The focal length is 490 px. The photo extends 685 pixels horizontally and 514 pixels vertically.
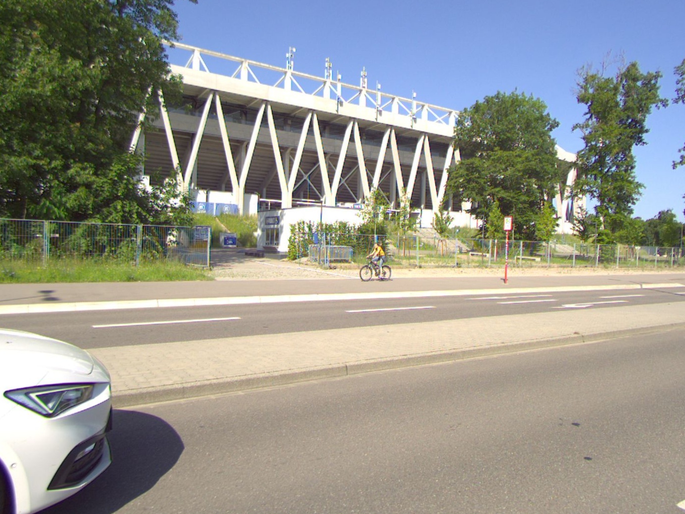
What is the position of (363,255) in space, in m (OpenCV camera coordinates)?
(1.45, -0.14, 34.19)

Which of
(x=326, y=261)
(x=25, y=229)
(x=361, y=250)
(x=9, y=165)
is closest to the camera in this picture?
(x=9, y=165)

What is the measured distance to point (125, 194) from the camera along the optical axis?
2162 cm

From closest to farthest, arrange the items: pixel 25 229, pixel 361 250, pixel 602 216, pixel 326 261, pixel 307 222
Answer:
pixel 25 229
pixel 326 261
pixel 307 222
pixel 361 250
pixel 602 216

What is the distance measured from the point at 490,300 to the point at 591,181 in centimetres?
4171

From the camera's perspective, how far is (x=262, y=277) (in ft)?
64.1

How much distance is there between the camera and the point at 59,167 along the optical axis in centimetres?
2112

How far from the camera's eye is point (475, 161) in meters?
54.7

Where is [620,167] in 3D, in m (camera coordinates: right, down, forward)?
(30.75, -9.56, 55.80)

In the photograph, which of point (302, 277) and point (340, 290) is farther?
point (302, 277)

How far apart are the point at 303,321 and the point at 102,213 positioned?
14.9 metres

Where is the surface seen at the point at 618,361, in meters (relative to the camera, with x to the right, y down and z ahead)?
(3.77, 1.38, 6.91)

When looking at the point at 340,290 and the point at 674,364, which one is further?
the point at 340,290

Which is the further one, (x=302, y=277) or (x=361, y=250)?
(x=361, y=250)

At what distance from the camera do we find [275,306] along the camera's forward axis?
12.5 metres

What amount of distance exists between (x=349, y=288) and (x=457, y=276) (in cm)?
919

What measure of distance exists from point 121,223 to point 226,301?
10714 mm

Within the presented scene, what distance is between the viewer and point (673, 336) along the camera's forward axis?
359 inches

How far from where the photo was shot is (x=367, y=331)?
807cm

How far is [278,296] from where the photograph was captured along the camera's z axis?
14.9 m

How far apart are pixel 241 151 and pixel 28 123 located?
59.4 m

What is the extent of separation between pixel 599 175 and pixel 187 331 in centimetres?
5208

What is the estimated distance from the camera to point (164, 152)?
251 ft
